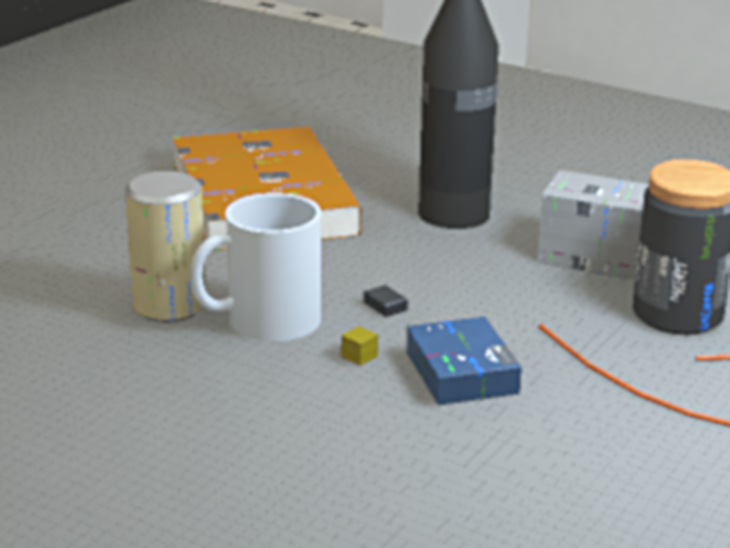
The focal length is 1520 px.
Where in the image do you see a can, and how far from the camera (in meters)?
[164, 245], 1.338 meters

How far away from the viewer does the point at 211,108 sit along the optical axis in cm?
186.3

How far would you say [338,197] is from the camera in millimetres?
1548

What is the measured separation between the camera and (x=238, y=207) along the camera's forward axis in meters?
1.357

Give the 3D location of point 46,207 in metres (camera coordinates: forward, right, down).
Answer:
(1.595, -0.329, -0.068)

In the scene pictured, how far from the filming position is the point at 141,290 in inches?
53.74

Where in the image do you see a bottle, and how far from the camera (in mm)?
(458, 98), 1496 mm

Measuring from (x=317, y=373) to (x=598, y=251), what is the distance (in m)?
0.330

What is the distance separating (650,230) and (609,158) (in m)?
0.415

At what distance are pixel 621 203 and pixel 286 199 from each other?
1.054ft

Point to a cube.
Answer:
(360, 346)

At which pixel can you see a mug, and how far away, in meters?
(267,267), 1.315 meters

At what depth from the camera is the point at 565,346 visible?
4.383ft

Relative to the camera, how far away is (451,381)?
4.082ft

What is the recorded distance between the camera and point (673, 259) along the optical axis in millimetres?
1328

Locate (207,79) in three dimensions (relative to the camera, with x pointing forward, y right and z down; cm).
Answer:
(195.6, -20.0, -24.8)

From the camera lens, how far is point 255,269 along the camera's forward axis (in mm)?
1318
